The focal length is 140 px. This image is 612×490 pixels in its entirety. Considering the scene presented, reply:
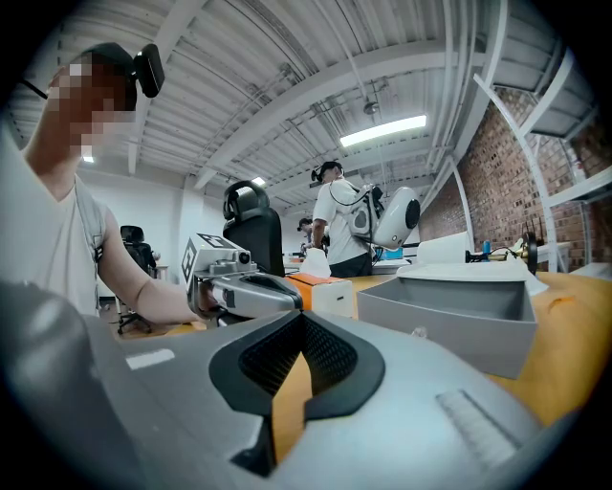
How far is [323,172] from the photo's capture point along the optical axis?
123.5 centimetres

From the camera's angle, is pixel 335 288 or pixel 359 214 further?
pixel 359 214

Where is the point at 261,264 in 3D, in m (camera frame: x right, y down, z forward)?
(-0.223, 0.109, 0.700)

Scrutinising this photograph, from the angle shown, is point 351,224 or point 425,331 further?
point 351,224

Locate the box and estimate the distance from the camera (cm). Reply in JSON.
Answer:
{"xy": [321, 290], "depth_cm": 32.3}

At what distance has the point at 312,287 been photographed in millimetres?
324

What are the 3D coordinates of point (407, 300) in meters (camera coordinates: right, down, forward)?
(0.271, 0.155, 0.324)

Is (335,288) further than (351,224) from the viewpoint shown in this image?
No

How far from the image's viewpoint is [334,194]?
3.376 ft

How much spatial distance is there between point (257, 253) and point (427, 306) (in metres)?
0.707

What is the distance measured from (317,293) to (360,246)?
2.434ft

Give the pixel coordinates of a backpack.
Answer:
(392,222)

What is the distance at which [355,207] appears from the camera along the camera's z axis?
3.132 feet

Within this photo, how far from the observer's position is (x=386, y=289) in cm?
31.9

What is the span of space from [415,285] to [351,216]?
28.44 inches

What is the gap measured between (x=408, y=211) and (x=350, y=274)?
560 millimetres

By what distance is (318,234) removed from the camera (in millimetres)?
1034

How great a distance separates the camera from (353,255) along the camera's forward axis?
3.184 ft

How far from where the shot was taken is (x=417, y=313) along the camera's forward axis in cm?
15.7
